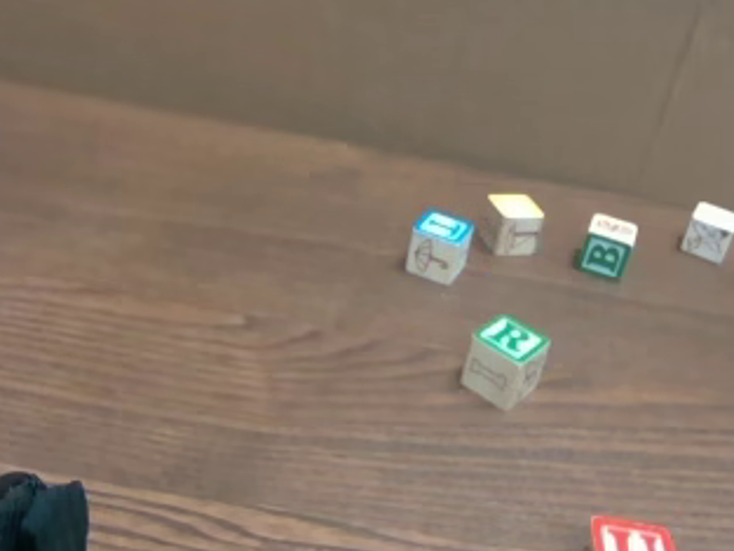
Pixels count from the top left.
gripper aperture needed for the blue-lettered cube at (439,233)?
The blue-lettered cube at (439,233): about 0.035 m.
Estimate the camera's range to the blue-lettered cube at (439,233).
0.450 m from the camera.
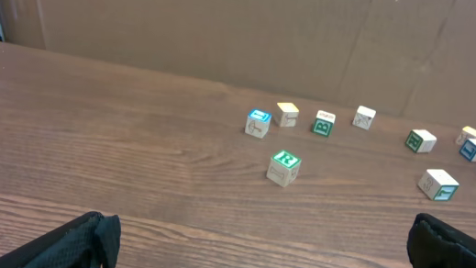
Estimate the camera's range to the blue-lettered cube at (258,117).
0.450 m from the camera.
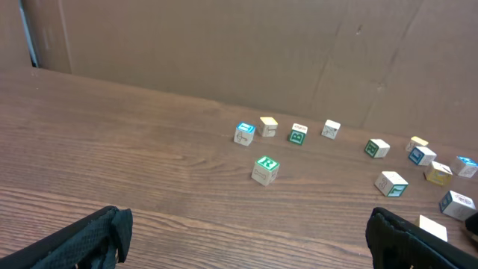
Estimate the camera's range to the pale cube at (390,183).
0.391 m from the camera.
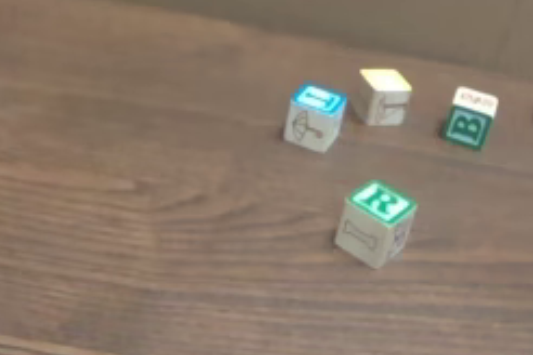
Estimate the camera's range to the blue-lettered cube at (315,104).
0.450 m from the camera.
